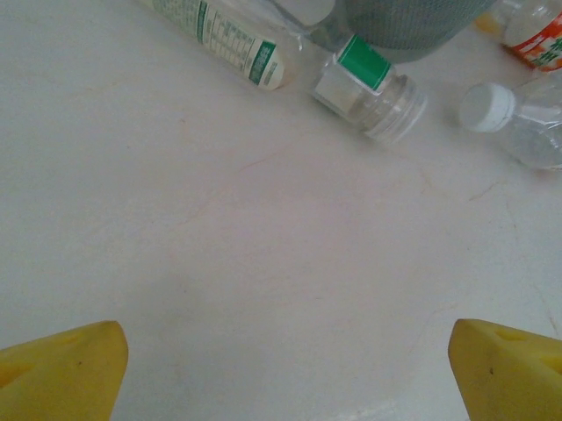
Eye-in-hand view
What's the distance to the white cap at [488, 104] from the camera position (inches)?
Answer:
It's 8.6 in away.
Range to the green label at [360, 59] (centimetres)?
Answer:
Maybe 18.4 cm.
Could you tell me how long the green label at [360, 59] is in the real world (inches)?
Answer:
Looks like 1.0 in.
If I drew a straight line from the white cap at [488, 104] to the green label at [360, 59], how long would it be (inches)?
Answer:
It's about 3.9 in.
